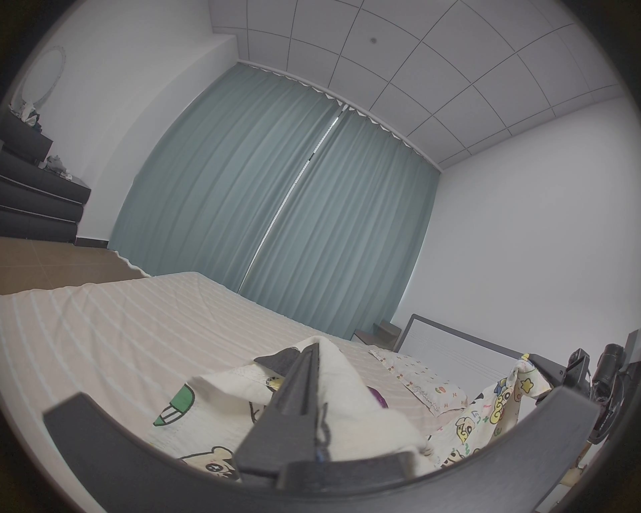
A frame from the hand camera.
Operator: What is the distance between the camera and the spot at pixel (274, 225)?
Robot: About 5.2 feet
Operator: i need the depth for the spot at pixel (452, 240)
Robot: About 4.9 feet
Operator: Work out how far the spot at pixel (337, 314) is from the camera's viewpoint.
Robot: About 5.6 feet
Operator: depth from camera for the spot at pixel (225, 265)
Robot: About 4.8 feet
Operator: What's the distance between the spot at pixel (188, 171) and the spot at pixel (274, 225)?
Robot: About 3.6 feet
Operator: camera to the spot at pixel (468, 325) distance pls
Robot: About 3.3 feet
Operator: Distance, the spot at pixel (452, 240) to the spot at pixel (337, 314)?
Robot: About 4.7 feet
